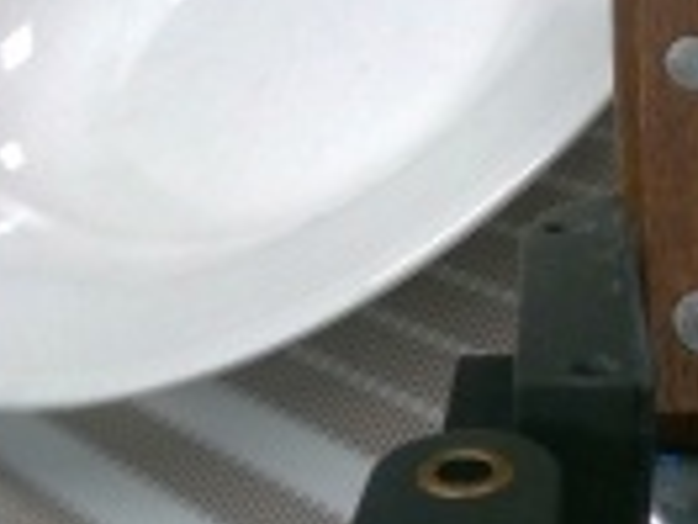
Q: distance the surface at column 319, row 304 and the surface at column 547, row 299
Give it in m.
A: 0.091
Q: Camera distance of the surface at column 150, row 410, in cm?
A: 23.9
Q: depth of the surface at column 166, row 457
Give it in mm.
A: 230
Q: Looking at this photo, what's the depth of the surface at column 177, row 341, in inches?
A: 7.6
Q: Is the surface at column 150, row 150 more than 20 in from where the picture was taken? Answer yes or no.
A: no
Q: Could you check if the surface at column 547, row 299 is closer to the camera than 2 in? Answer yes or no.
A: no
